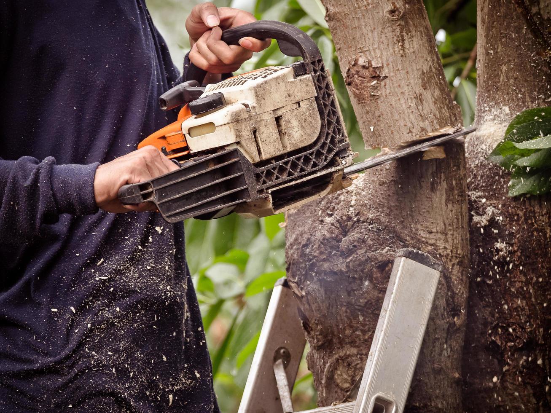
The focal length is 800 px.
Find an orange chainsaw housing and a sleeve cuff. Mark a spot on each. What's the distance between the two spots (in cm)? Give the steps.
Orange chainsaw housing: pixel (170, 137), depth ≈ 130.5 cm
Sleeve cuff: pixel (74, 188), depth ≈ 118.9 cm
Difference across the image ≈ 15.4 cm
Depth difference = 130.5 - 118.9 = 11.6 cm
Total distance = √(difference across the image² + depth difference²) = √(15.4² + 11.6²) = 19.3 cm
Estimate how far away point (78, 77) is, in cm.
136.9
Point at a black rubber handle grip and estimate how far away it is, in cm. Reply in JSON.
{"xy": [264, 32], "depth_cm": 134.6}
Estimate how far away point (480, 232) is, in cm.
143.8
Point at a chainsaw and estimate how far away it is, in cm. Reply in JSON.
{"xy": [256, 138], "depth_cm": 123.0}
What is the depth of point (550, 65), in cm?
137.6
